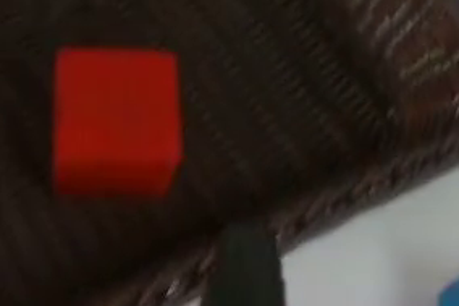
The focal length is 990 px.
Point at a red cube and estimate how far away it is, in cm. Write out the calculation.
Location: (118, 114)
Edge pixels: (117, 49), (117, 195)
Span in pixels = 195 - 49 = 146 px
True span ≈ 6.1 cm
Distance = focal length * true span / span in pixels = 990 * 6.1 / 146 = 41.4 cm
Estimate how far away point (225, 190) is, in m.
0.440
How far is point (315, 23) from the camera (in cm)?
49.5
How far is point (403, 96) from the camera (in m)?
0.468
